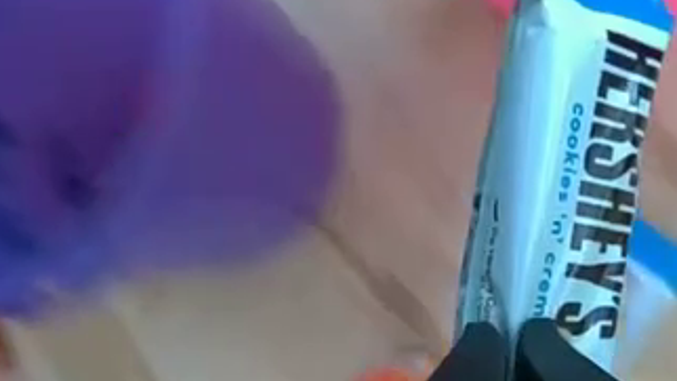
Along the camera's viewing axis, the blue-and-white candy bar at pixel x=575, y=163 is 10.7 cm out.
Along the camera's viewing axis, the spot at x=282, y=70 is 24.3 cm out.
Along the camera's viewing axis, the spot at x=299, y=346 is 27.9 cm out.
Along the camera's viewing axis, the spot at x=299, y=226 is 27.9 cm out.
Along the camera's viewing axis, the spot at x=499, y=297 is 10.5 cm out.
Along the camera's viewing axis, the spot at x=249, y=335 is 29.1 cm out.
